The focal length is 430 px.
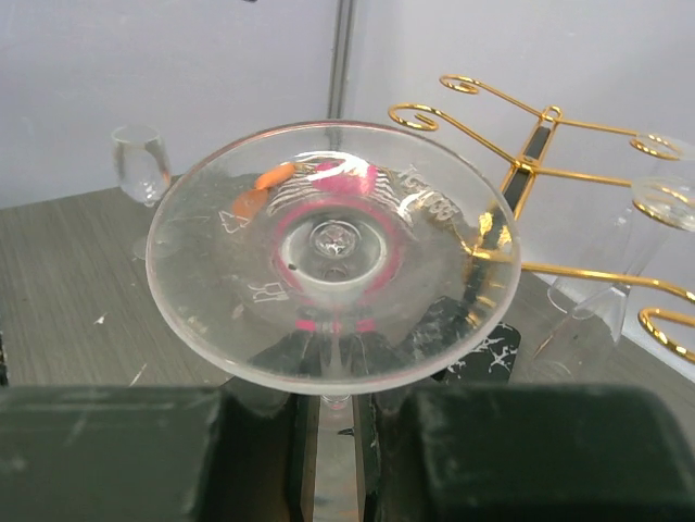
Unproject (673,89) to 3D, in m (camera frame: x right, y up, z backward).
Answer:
(0.394, 0.209, -0.501)

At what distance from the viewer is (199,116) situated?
83.2cm

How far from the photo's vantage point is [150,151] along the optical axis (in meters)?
0.536

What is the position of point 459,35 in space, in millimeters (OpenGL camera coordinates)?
(196, 382, -703)

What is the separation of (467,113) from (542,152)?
417 mm

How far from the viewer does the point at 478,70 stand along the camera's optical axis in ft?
2.284

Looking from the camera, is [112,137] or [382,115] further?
[382,115]

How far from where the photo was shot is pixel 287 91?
91.7 centimetres

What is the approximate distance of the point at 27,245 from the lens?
61.4 cm

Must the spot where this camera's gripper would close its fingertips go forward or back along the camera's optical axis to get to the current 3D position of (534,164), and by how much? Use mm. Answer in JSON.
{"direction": "forward", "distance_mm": 176}

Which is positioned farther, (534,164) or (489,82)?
(489,82)

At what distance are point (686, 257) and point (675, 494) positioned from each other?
0.663 meters

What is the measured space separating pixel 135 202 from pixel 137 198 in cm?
16.3

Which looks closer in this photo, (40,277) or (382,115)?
(40,277)

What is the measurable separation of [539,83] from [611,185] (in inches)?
7.17

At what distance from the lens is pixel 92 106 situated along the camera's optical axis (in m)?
0.714

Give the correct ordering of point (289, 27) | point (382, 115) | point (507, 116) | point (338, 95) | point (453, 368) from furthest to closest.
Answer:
point (338, 95) > point (382, 115) > point (289, 27) > point (507, 116) > point (453, 368)

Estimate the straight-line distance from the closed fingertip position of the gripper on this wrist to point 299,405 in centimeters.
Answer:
8.4

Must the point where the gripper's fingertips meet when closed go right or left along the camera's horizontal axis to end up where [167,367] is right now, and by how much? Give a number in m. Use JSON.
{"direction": "left", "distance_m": 0.195}

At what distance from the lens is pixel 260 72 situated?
85.4cm

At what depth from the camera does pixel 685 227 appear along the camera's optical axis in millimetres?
281

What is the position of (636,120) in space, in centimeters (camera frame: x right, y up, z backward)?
(37.7, 18.6, -53.9)

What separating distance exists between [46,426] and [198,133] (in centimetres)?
90.2

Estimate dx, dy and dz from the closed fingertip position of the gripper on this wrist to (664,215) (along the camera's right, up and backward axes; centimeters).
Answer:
(22.5, 5.2, -14.2)

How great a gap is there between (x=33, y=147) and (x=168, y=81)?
25.0 cm

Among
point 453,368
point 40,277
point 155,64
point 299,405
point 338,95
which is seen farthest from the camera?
point 338,95

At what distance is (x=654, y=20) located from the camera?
49.6 centimetres
